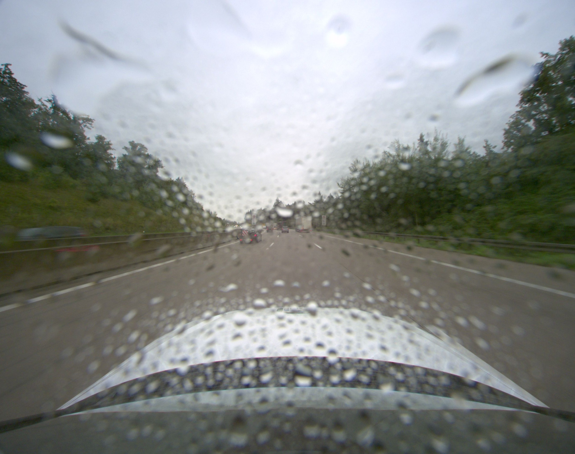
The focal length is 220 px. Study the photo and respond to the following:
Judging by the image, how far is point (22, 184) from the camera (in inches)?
1288

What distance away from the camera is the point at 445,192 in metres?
21.3

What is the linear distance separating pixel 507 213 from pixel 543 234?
10.3ft

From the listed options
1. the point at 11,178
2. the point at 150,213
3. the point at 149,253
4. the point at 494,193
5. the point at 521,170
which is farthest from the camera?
the point at 150,213

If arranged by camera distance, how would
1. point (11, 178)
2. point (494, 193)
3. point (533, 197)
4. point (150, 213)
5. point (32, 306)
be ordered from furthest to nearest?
point (150, 213)
point (11, 178)
point (494, 193)
point (533, 197)
point (32, 306)

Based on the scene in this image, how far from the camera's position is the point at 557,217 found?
1086cm

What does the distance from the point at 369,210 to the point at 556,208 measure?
23565mm

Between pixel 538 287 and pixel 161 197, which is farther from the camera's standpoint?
pixel 161 197

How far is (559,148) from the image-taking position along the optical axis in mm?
13370

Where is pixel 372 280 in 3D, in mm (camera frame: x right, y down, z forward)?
(2234, 1487, 5909)

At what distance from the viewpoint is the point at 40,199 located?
31.7m

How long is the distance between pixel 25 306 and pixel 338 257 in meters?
9.81

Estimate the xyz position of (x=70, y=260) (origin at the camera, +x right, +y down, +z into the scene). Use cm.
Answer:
(-692, 106, 674)

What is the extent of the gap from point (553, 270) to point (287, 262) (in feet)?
28.9

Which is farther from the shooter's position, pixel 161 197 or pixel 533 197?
pixel 161 197

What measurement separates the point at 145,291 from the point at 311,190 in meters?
46.9

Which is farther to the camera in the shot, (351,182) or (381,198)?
(351,182)

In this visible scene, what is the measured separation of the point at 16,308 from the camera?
4.29m

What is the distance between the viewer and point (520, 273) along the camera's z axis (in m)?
6.46

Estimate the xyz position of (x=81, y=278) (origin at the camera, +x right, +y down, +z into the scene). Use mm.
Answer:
(-6570, 1645, 6745)

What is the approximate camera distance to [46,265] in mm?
6041

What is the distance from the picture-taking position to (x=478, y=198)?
18.6 m

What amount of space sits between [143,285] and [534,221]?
18.1m
